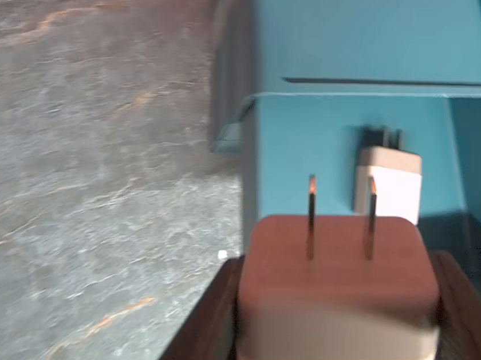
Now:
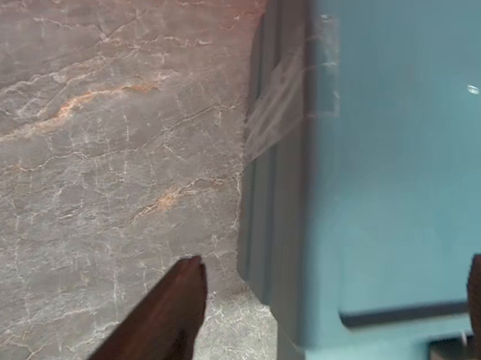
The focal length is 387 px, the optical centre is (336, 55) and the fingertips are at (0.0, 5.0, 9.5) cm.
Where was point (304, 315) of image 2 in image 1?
[258, 74]
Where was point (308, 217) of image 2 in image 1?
[254, 12]
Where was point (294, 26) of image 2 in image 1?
out of view
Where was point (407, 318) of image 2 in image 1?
[333, 82]
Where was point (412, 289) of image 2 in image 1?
[336, 68]
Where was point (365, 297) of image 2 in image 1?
[302, 70]
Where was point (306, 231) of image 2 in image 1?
[253, 23]
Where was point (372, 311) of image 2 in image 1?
[307, 78]
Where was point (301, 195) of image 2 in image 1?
[248, 0]
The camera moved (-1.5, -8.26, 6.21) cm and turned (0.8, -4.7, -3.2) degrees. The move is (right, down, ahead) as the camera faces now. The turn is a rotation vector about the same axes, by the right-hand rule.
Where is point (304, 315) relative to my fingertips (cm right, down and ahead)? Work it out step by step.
In image 1: (258, 74)
Lens distortion: small
Corrected for the turn = (258, 74) rotated by (-0.8, 4.7, 3.2) degrees = (289, 76)
Disparity in y = 76 - 315 = -239 px
Pixels from centre = 76 - 55 = 21 px
Depth = (focal length * move down - pixels from centre * move ahead) / disparity = (387 * (-8.26) - 21 * 6.21) / (-239) = (-3196.62 - 130.41) / (-239) = -3327.03 / (-239) = 13.9 cm
Right of the camera: about -1.1 cm
Down from the camera: about 8.8 cm
Offset = (right, down, depth) - fingertips = (-1.1, 8.8, 13.9) - (0.0, 5.0, 9.5) = (-1.1, 3.8, 4.4) cm
Between the fingers? no
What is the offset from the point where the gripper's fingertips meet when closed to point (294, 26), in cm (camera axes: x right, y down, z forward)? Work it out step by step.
In image 1: out of view, so can't triangulate
Depth: about 20.9 cm
Right of the camera = (x - centre x) * depth / focal length = (294 - 336) * 20.9 / 387 = -2.3 cm
Down from the camera = (y - centre y) * depth / focal length = (26 - 55) * 20.9 / 387 = -1.6 cm
Offset = (right, down, depth) - fingertips = (-2.3, -1.6, 20.9) - (0.0, 5.0, 9.5) = (-2.3, -6.6, 11.4) cm
Between the fingers? no
